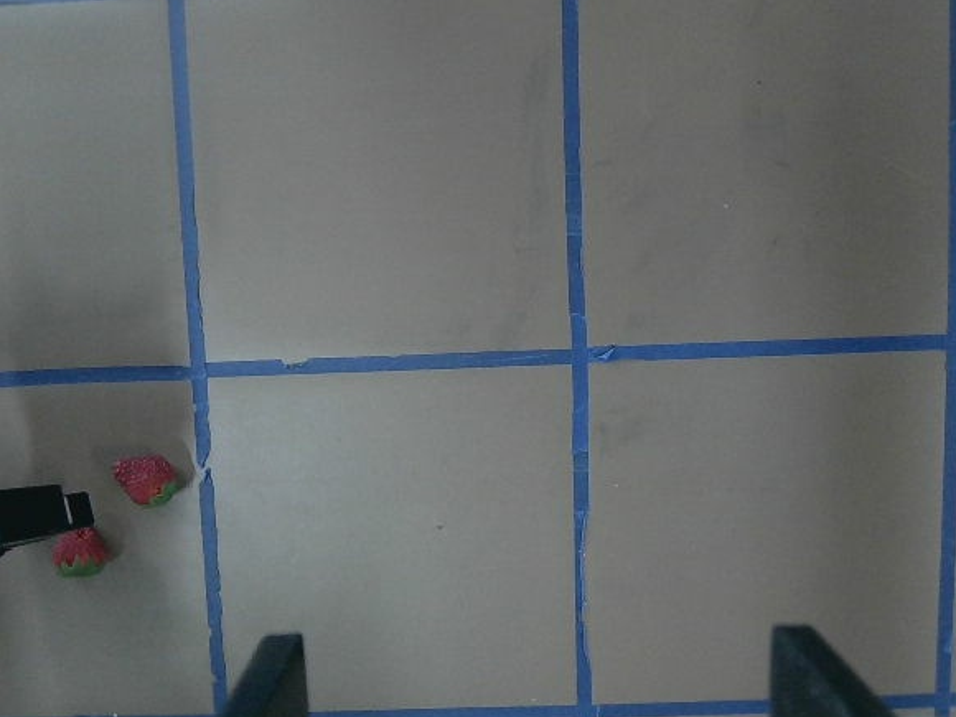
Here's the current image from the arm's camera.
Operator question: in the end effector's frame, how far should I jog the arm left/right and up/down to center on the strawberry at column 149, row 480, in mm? 216 mm left, 41 mm down
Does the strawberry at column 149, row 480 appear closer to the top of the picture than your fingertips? Yes
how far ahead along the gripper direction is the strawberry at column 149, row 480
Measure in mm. Approximately 304 mm
